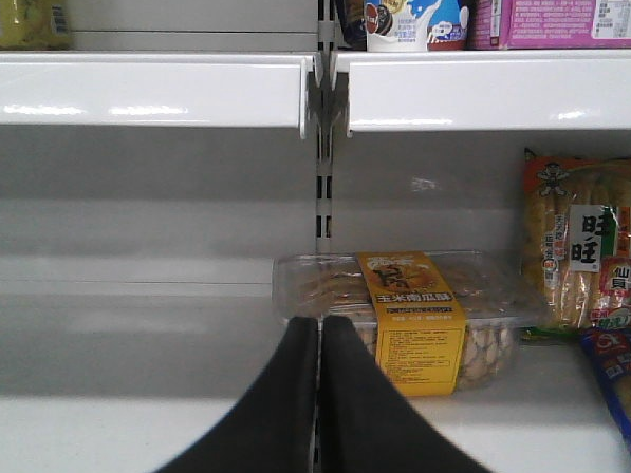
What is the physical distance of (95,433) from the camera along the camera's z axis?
1.453ft

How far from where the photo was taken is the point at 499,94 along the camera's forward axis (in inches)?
8.35

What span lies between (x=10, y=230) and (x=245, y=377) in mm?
371

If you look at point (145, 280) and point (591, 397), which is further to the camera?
point (145, 280)

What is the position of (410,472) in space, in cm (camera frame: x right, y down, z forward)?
(1.1, 2.8, 6.3)

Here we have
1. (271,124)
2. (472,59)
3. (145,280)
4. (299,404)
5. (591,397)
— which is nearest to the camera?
(299,404)

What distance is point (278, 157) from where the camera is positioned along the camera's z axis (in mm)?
606

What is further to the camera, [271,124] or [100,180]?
[100,180]

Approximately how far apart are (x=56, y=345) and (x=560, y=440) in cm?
49.9

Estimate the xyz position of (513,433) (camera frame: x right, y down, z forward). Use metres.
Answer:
(0.162, 0.162, 0.434)

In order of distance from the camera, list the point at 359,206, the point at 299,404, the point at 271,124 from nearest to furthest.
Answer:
1. the point at 299,404
2. the point at 271,124
3. the point at 359,206

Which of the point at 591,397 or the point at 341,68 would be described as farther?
the point at 591,397

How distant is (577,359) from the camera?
0.54 m

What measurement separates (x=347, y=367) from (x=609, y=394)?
454mm

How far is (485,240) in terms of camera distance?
0.63 m

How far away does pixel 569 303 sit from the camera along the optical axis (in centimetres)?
55.7

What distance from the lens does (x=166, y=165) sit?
2.020ft

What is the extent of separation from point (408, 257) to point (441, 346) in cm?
12.4

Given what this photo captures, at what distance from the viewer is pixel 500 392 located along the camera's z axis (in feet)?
1.59

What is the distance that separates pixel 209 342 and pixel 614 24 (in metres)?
0.46

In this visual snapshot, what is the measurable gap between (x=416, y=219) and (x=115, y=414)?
1.243 feet

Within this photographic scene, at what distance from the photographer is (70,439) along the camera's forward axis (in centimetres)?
43.7

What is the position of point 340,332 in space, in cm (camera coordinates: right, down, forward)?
(0.5, 2.0, 10.7)
